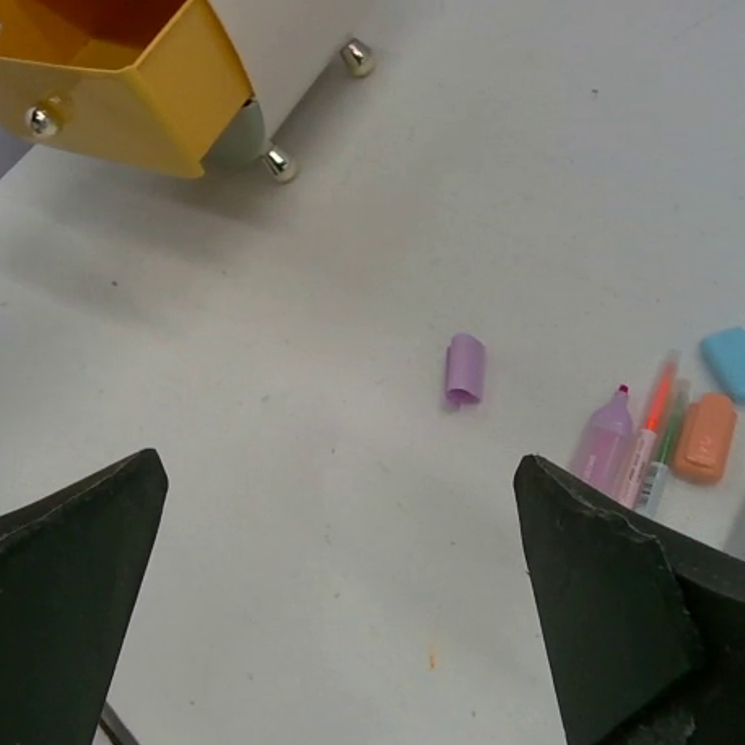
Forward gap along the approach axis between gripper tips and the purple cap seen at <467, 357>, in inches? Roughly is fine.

7 inches from the fingertips.

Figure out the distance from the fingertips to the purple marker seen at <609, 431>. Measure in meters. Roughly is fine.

The gap is 0.24 meters.

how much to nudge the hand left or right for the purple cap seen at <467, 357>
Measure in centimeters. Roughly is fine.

Around 7 centimeters to the right.

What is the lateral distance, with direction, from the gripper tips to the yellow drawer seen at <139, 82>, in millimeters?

Best guess: 121 millimeters to the left.

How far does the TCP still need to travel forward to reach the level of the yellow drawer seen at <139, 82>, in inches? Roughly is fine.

Around 11 inches to go.

